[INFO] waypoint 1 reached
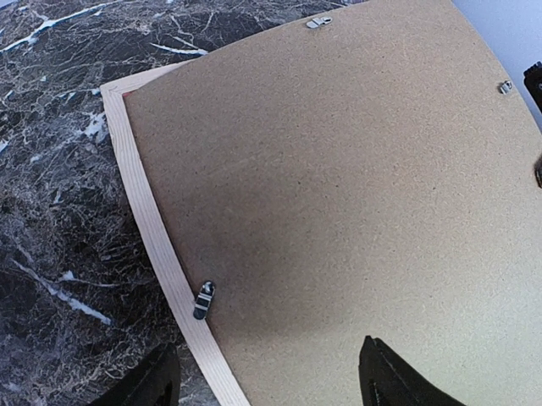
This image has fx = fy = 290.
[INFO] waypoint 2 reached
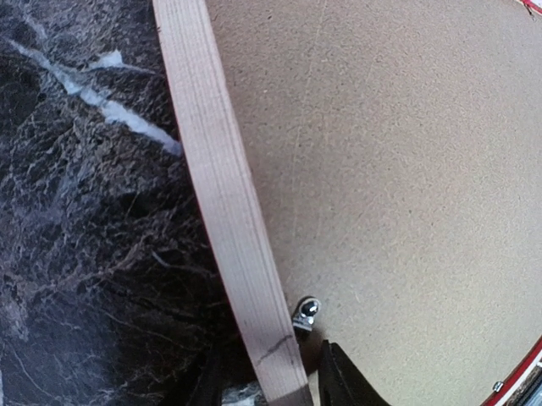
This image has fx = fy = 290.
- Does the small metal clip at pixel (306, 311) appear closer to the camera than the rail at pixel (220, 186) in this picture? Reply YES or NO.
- NO
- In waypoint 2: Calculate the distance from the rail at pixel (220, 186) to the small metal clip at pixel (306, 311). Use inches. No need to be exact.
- Roughly 2 inches
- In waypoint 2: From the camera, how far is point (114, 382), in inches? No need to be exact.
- Roughly 3 inches
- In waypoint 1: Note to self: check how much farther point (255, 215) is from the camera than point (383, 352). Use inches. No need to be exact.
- Roughly 4 inches
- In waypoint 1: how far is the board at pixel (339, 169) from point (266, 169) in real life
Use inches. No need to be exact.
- Roughly 2 inches
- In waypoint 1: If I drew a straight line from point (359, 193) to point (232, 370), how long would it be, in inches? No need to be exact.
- Roughly 5 inches
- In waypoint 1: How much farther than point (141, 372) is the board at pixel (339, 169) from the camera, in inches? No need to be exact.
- Roughly 5 inches
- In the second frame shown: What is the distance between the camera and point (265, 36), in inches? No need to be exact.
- Roughly 4 inches
